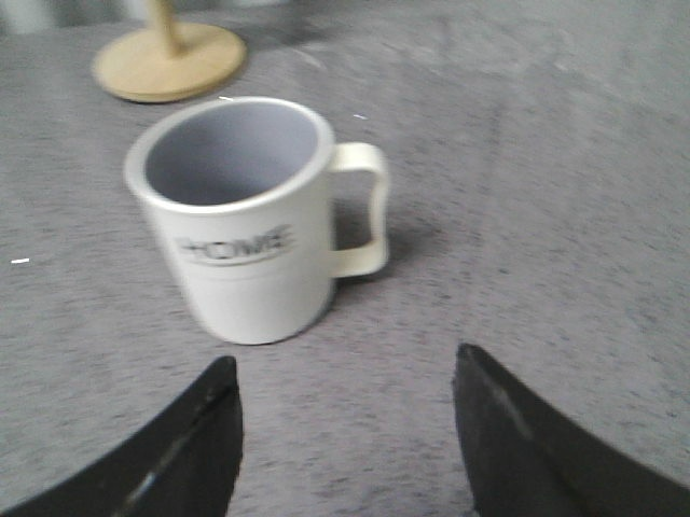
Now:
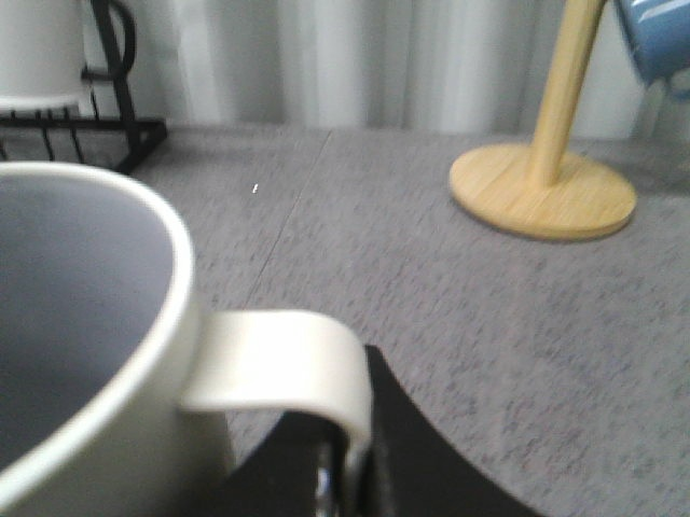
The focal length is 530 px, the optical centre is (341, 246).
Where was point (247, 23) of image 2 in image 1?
out of view
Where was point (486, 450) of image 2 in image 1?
[45, 255]
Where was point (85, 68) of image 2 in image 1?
out of view
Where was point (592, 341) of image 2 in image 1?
hidden
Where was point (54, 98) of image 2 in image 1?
out of view
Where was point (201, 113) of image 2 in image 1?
out of view
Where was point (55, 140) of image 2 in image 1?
out of view
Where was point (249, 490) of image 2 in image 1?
on the gripper
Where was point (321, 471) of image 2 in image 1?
on the gripper
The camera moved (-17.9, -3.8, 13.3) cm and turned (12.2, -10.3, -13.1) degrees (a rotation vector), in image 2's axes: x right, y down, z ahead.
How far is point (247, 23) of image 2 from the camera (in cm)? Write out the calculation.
Match in image 1: out of view, so can't triangulate
Estimated depth ≈ 49.2 cm
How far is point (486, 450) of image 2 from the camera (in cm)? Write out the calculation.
Match in image 1: (45, 255)
Lens distortion: small
With the camera's turn undone = (45, 255) rotated by (-12.2, 10.3, 13.1) degrees = (149, 311)
Parallax in x = 149 - 486 = -337 px
Pixels from centre = 149 - 341 = -192 px
Depth = (focal length · move right - pixels from centre · move ahead) / parallax = (530 · (-17.9) - (-192) · 13.3) / (-337) = (-9487 - (-2553.6)) / (-337) = -6933.4 / (-337) = 20.6 cm
